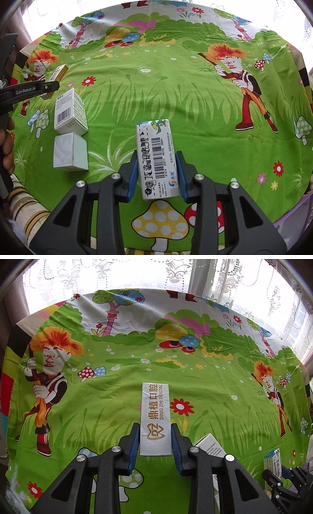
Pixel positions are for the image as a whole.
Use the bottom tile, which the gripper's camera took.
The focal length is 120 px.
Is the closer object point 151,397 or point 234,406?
point 151,397

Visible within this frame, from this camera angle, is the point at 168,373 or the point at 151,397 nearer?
the point at 151,397

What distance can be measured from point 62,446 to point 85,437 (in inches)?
1.78

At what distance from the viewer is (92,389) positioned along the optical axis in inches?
7.68

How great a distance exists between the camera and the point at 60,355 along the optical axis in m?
0.180

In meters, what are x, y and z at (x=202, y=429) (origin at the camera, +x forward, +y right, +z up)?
(0.174, 0.076, -0.054)

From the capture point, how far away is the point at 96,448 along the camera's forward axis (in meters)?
0.140

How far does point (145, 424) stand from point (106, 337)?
249 mm

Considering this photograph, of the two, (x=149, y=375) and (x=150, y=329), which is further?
(x=150, y=329)

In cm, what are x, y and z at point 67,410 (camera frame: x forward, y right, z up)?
(16.2, -14.5, -2.6)

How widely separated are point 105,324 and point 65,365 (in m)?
0.152

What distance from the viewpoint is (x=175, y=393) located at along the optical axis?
0.209 m

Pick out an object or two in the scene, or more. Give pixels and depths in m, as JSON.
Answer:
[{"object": "long white dental box", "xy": [155, 416], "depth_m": 0.117}]

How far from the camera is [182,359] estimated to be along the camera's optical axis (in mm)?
266

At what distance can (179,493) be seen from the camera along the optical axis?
0.388 ft

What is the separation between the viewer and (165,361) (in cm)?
25.8

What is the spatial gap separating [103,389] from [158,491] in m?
0.184

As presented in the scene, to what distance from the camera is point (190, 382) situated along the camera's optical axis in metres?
0.227
